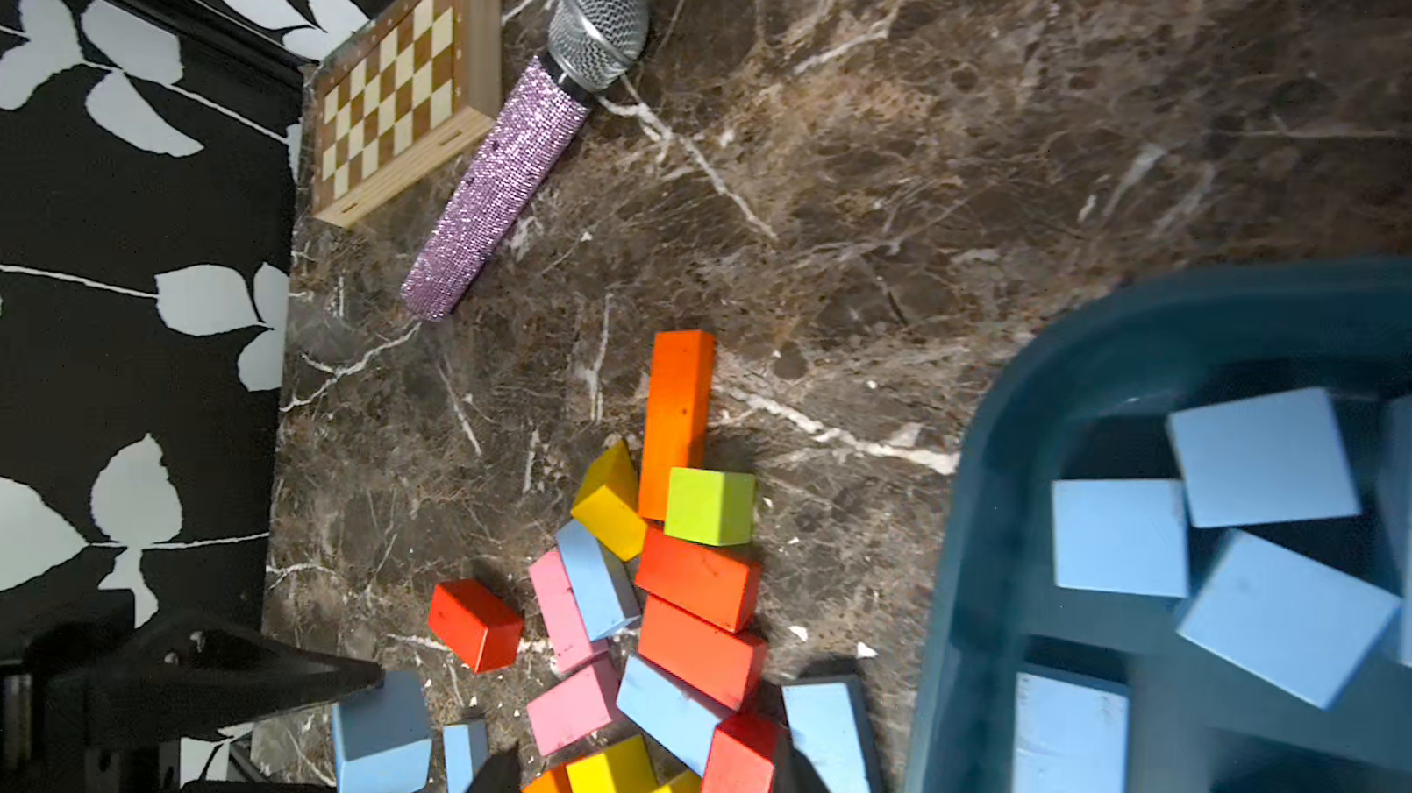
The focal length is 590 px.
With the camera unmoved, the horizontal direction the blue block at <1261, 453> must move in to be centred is left.
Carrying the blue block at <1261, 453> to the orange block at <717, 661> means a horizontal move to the left in the frame.
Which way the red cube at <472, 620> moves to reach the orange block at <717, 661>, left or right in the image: right.
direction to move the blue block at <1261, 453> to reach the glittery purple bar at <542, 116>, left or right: left
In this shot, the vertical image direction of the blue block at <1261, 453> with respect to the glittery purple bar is down.
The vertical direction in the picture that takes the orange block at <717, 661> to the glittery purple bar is up.
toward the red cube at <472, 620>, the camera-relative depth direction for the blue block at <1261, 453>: farther
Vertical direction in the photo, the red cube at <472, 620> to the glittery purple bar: up.
